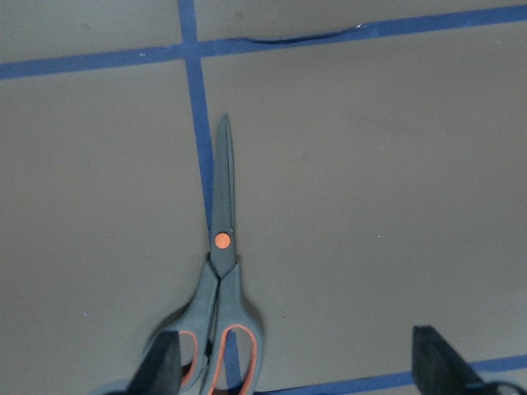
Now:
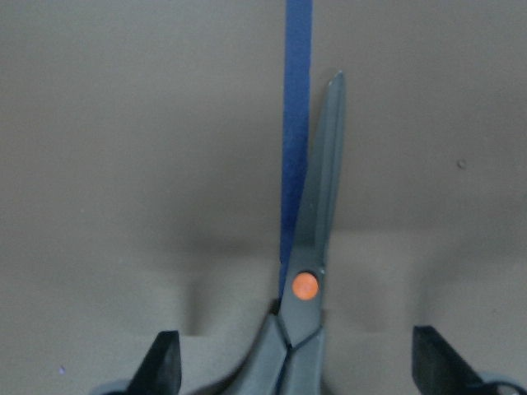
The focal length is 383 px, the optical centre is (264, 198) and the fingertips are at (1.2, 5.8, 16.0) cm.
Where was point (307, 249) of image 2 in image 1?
[221, 219]
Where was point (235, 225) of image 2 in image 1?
[177, 210]
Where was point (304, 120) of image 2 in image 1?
[209, 144]
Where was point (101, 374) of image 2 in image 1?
[111, 313]
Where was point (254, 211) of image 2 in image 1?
[187, 201]
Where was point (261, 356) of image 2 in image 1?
[203, 285]
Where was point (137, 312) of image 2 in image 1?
[126, 270]
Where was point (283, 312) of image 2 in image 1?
[212, 257]
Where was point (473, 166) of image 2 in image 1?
[313, 156]
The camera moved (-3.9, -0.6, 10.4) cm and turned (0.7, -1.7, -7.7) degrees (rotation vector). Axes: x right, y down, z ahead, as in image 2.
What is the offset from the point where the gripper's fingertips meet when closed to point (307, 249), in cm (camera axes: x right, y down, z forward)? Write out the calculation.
Match in image 1: (221, 219)
Lens distortion: small
Corrected for the turn = (221, 219) rotated by (-0.7, 1.7, 7.7) degrees = (230, 218)
Disparity in x = 230 - 307 = -77 px
Pixels from centre = 230 - 264 = -34 px
Depth = (focal length * move right - pixels from centre * move ahead) / disparity = (383 * (-3.9) - (-34) * 10.4) / (-77) = (-1493.7 - (-353.6)) / (-77) = -1140.1 / (-77) = 14.8 cm
Right of the camera = (x - centre x) * depth / focal length = (307 - 264) * 14.8 / 383 = 1.7 cm
Down from the camera = (y - centre y) * depth / focal length = (249 - 198) * 14.8 / 383 = 2.0 cm
Offset = (right, down, depth) - fingertips = (1.7, 2.0, 14.8) - (1.2, 5.8, 16.0) = (0.5, -3.8, -1.2) cm
Would closing now pinch that exact spot? no
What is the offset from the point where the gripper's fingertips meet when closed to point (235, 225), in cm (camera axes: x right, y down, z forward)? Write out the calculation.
Match in image 1: (177, 210)
Lens distortion: small
Corrected for the turn = (177, 210) rotated by (-0.7, 1.7, 7.7) degrees = (188, 204)
Disparity in x = 188 - 235 = -47 px
Pixels from centre = 188 - 264 = -76 px
Depth = (focal length * move right - pixels from centre * move ahead) / disparity = (383 * (-3.9) - (-76) * 10.4) / (-47) = (-1493.7 - (-790.4)) / (-47) = -703.3 / (-47) = 15.0 cm
Right of the camera = (x - centre x) * depth / focal length = (235 - 264) * 15.0 / 383 = -1.1 cm
Down from the camera = (y - centre y) * depth / focal length = (225 - 198) * 15.0 / 383 = 1.1 cm
Offset = (right, down, depth) - fingertips = (-1.1, 1.1, 15.0) - (1.2, 5.8, 16.0) = (-2.3, -4.7, -1.0) cm
Would closing now pinch that exact spot? no
